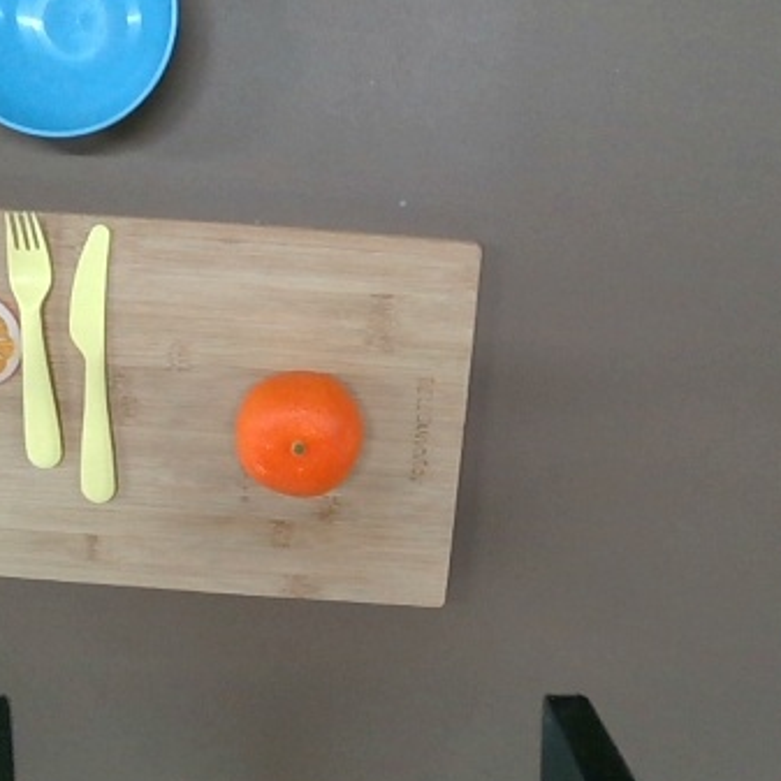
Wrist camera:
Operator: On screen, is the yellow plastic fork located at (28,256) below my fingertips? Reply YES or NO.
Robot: NO.
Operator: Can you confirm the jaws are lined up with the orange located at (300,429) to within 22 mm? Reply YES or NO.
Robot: YES
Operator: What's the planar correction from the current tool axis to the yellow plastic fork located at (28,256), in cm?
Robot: Move 17.5 cm to the left and 10.1 cm up.
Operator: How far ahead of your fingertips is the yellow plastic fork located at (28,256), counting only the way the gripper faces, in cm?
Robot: 38.5 cm forward.
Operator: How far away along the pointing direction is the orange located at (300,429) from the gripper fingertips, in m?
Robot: Approximately 0.346 m.
